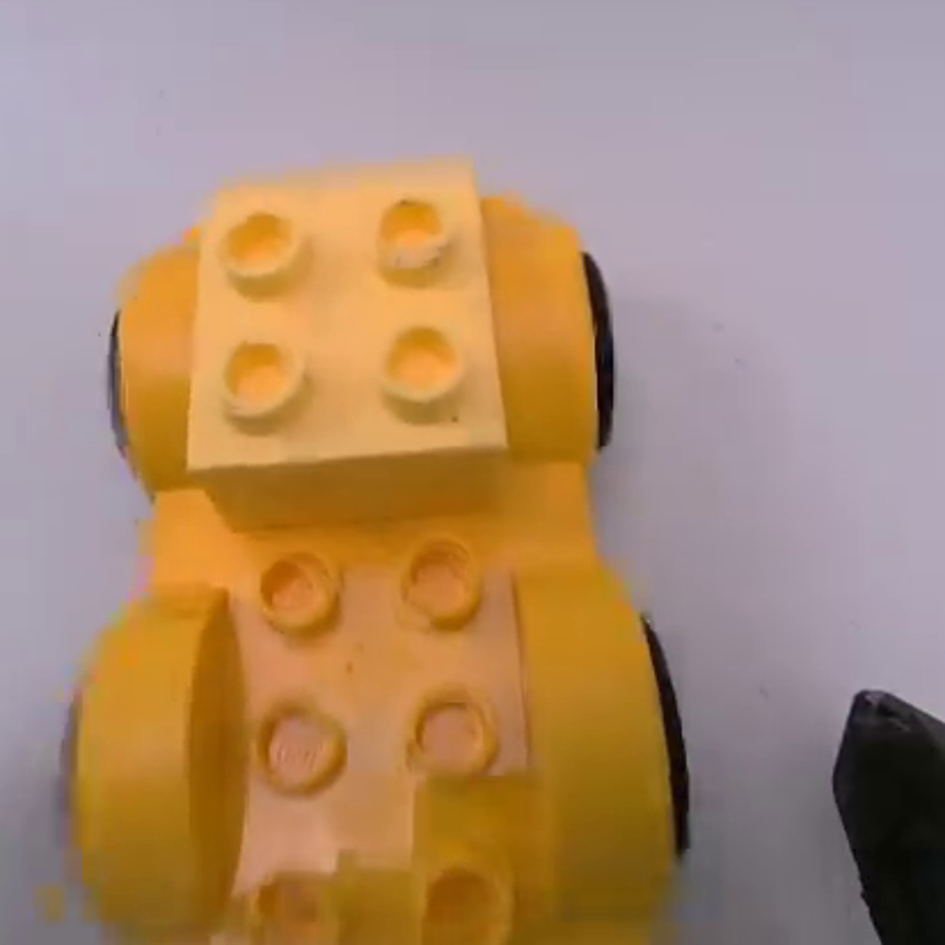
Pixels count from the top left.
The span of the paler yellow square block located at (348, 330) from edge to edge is 3 cm.
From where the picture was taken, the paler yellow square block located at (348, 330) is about 9 cm away.
